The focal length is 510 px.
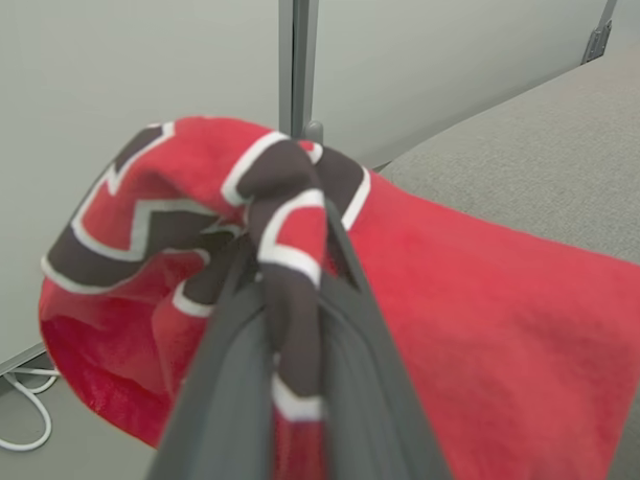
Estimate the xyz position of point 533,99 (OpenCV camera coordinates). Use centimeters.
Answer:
(30.2, -19.8, 70.5)

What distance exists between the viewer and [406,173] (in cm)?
58.2

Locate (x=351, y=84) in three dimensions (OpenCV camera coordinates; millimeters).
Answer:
(56, -267, 849)

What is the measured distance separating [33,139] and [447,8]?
0.729 meters

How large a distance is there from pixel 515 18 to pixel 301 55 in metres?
0.599

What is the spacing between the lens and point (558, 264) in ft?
0.437

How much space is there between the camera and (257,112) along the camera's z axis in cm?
74.0

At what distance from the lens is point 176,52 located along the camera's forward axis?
598 millimetres

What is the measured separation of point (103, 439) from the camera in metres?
0.690

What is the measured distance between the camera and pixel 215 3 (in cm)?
59.6

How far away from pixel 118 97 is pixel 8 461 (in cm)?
48.2

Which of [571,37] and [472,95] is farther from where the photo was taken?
[571,37]

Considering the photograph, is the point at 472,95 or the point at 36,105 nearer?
the point at 36,105

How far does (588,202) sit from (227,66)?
1.509ft

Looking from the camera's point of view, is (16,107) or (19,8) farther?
(16,107)

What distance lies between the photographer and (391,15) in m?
0.817

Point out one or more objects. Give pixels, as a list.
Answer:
- jersey (507,340)

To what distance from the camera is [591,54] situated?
1437 mm
